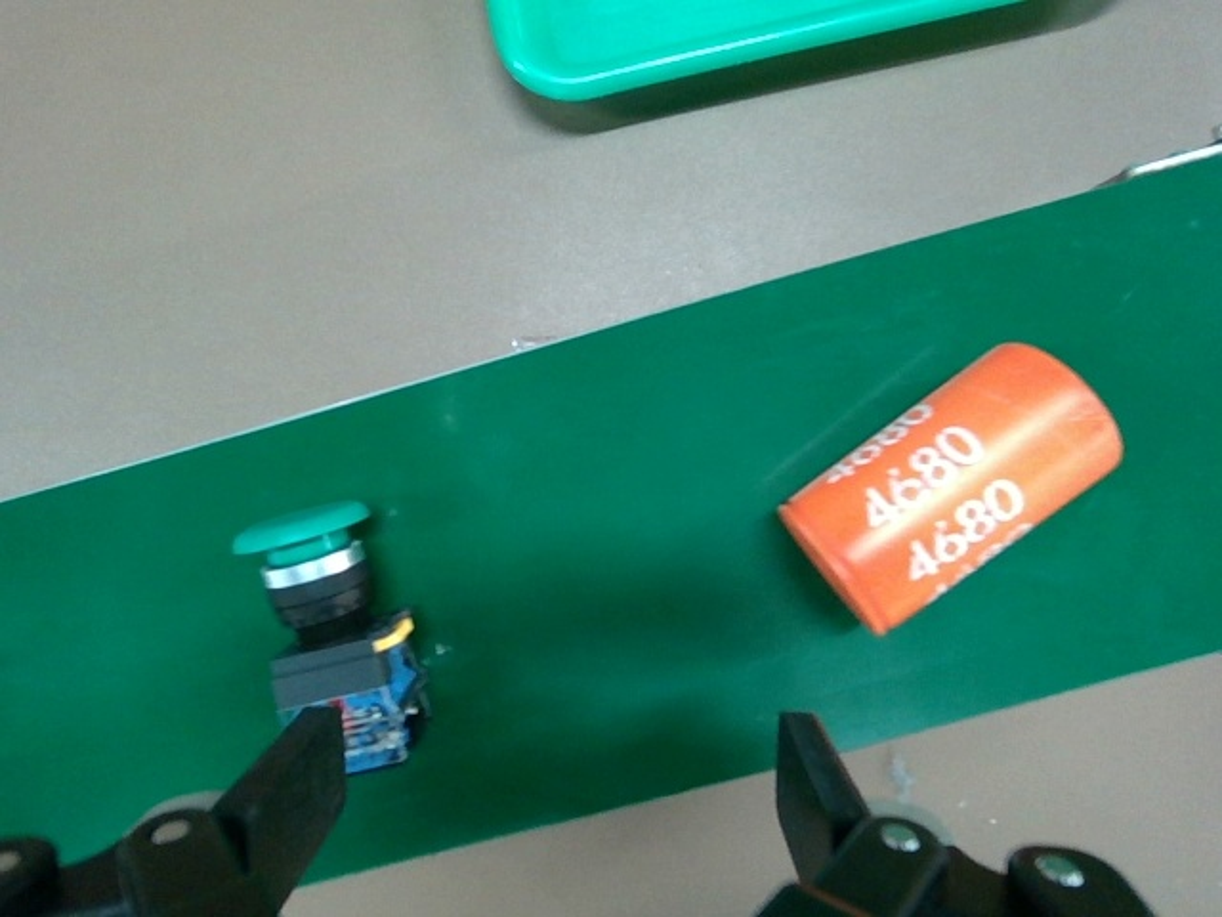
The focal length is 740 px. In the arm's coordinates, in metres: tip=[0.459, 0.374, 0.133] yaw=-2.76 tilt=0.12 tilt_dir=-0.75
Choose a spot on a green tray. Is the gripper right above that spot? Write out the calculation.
Green tray: pixel (569, 48)
Spot straight below the gripper: (591, 649)
Offset right in the picture ≈ -0.010 m
Offset up in the picture ≈ 0.225 m
Picture right, in the arm's axes = (cos(yaw), sin(yaw)) = (cos(-2.76), sin(-2.76)) = (-0.928, -0.372)
Picture up, in the arm's axes = (-sin(yaw), cos(yaw)) = (0.372, -0.928)
Move = offset right × picture right + offset up × picture up = -0.010 × (-0.928, -0.372) + 0.225 × (0.372, -0.928) = (0.093, -0.205) m
New position = tip + move = (0.459, 0.374) + (0.093, -0.205) = (0.552, 0.169) m
Length of the move = √(0.093² + (-0.205)²) = 0.225 m
Lined up (within 0.02 m)? 0.225 ≥ 0.02, so no
